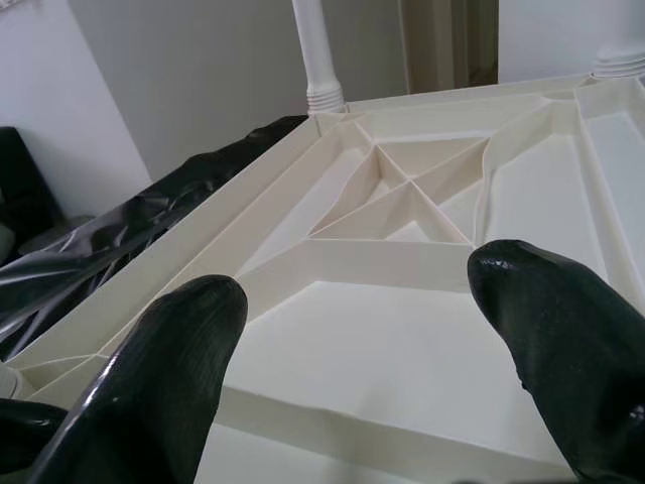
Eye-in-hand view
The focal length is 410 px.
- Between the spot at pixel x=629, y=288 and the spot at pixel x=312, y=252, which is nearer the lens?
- The spot at pixel x=629, y=288.
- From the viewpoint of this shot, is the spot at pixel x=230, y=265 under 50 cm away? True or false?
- True.
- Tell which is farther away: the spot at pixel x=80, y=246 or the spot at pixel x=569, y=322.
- The spot at pixel x=80, y=246.
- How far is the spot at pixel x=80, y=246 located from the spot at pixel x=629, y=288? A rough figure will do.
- 47 cm.
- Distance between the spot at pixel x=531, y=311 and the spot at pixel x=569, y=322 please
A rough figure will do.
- 1 cm.
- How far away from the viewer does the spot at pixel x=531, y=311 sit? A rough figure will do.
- 8 cm.
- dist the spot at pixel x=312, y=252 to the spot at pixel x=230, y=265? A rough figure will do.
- 6 cm.
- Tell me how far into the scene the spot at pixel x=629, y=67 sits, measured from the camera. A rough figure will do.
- 34 cm.
